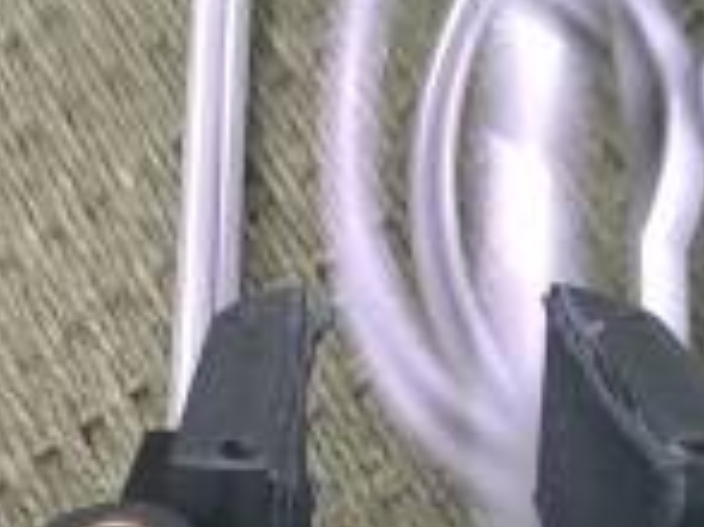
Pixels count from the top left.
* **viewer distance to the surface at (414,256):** 213 mm
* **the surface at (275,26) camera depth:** 241 mm
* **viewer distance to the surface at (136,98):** 243 mm
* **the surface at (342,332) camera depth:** 213 mm
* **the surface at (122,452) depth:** 215 mm
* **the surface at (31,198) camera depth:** 241 mm
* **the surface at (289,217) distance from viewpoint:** 224 mm
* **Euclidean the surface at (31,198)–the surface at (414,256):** 93 mm
